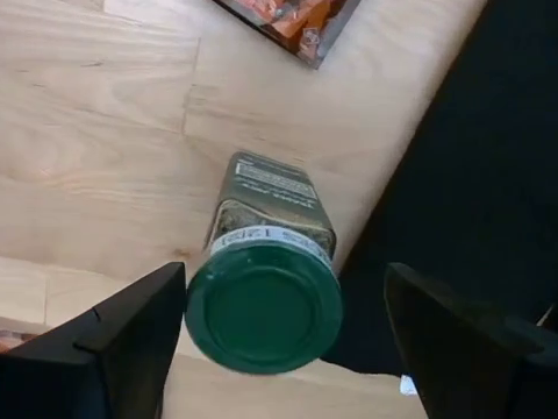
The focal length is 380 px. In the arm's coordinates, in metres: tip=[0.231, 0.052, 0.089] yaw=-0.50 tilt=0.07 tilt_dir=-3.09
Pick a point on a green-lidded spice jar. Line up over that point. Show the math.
Green-lidded spice jar: at (264, 312)
Spot straight below the gripper: (286, 275)
Offset right in the image ≈ -0.006 m
Offset up in the image ≈ -0.007 m
Image right, in the arm's axes = (cos(yaw), sin(yaw)) = (cos(-0.50), sin(-0.50)) = (0.878, -0.479)
Image up, in the arm's axes = (-sin(yaw), cos(yaw)) = (0.479, 0.878)
Move = offset right · image right + offset up · image up = -0.006 · (0.878, -0.479) + (-0.007) · (0.479, 0.878) = (-0.009, -0.003) m
New position = tip + move = (0.231, 0.052) + (-0.009, -0.003) = (0.222, 0.049) m
Distance to move = √((-0.009)² + (-0.003)²) = 0.009 m
Lined up already (within 0.02 m)? 0.009 < 0.02, so yes
